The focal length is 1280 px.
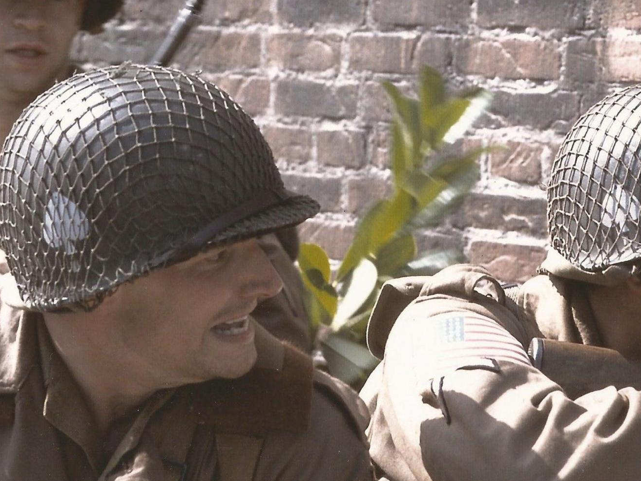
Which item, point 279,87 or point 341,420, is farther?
point 279,87

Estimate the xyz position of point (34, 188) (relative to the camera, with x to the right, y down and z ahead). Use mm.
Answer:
(-526, -96, 2363)

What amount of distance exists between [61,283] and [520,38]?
5.98 feet

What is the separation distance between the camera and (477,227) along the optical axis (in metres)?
3.83

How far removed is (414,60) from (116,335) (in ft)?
5.93

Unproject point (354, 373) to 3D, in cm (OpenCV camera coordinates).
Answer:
(9, 36, 348)

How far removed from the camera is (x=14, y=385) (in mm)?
2434

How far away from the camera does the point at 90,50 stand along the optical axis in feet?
15.5

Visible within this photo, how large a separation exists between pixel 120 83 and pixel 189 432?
67 centimetres

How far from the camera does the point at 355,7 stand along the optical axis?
4.02 metres

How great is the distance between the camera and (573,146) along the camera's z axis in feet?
8.70

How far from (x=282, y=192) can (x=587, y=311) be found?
0.74 meters

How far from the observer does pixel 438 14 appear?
385 centimetres

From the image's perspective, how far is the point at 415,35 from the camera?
154 inches

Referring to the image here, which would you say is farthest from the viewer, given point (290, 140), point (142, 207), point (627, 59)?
point (290, 140)

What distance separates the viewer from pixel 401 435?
250 cm

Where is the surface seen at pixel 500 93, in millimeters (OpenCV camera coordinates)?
(527, -432, 3740)

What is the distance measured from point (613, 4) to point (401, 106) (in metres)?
0.65

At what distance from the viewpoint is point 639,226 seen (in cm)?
251

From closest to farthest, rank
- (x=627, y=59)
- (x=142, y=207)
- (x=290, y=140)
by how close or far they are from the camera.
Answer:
(x=142, y=207)
(x=627, y=59)
(x=290, y=140)

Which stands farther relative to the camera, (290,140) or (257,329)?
(290,140)

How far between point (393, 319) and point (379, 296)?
7cm
